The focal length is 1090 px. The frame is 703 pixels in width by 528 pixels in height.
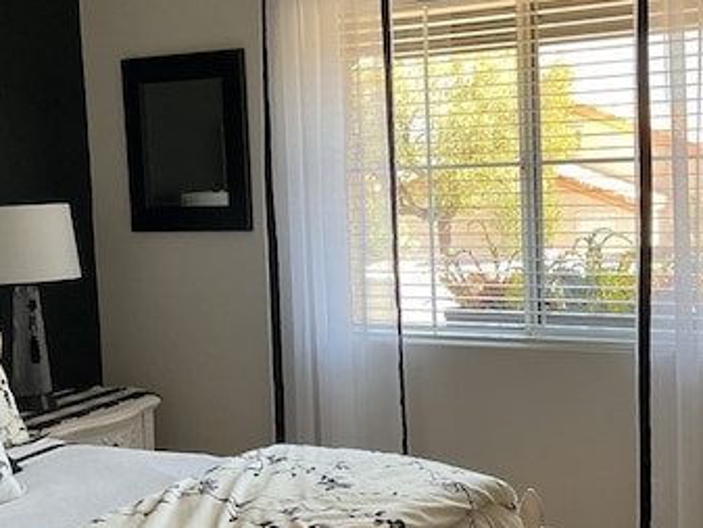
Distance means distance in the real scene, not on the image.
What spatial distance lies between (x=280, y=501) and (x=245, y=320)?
191 centimetres

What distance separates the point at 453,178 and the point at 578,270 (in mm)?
533

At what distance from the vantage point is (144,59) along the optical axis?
426cm

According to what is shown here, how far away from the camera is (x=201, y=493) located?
237cm

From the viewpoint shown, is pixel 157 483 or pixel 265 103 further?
pixel 265 103

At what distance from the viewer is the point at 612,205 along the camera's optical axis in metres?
3.49

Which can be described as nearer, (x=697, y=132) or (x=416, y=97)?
(x=697, y=132)

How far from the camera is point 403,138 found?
12.4 feet

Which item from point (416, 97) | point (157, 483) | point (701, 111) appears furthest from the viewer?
point (416, 97)

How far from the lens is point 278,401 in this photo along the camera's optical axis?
3.99 metres

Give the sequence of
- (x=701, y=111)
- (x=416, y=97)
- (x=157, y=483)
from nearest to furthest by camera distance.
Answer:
(x=157, y=483), (x=701, y=111), (x=416, y=97)

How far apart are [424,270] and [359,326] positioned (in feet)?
0.98

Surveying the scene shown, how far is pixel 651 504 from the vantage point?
3.38m

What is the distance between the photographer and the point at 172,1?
4.20 m

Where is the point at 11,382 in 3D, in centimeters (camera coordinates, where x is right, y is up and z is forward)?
(-118, -41, 383)

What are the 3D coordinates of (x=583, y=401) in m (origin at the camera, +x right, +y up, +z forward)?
(0.76, -0.45, 3.57)

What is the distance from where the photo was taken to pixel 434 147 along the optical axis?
3750 mm

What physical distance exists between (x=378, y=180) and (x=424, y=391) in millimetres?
754

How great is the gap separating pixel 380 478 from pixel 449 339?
4.60 feet

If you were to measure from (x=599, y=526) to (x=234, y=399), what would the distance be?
4.79ft

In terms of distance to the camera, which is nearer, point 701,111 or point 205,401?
point 701,111

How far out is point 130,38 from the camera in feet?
14.1

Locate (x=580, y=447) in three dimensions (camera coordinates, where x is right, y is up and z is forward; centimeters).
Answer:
(76, -60, 359)
